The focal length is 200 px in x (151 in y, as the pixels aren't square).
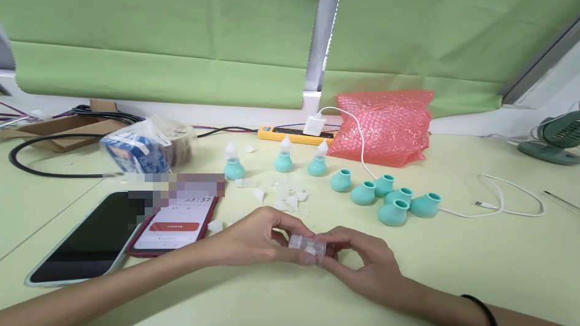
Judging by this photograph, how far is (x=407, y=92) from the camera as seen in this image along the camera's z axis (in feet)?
1.58

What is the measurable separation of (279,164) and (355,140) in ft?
0.65

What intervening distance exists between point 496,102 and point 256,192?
86.7cm

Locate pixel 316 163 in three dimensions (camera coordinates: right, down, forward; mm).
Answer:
(53, 0, 383)

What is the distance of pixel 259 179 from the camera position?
1.231 ft

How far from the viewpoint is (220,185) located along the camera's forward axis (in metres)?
0.36

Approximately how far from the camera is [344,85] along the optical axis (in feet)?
1.66

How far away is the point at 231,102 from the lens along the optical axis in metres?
0.51

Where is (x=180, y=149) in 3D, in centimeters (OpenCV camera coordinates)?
(-20.0, -3.2, 35.4)

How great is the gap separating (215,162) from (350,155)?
1.001 ft

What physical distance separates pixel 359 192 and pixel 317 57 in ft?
1.59

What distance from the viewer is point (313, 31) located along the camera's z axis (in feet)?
1.48

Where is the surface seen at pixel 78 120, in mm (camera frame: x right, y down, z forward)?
(-519, -140, 467)

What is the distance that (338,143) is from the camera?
1.530 ft

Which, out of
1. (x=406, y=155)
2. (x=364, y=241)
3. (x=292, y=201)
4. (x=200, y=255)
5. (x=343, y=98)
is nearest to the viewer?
(x=200, y=255)

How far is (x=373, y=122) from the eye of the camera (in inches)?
17.31

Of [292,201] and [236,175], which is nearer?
[292,201]

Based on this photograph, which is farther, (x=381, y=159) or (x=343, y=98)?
(x=343, y=98)

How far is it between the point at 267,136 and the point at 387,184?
0.32 meters

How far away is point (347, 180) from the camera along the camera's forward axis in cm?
35.4

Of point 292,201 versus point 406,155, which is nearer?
point 292,201

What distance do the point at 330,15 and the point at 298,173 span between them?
507 millimetres

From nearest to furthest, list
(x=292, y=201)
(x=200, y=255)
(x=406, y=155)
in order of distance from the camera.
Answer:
1. (x=200, y=255)
2. (x=292, y=201)
3. (x=406, y=155)
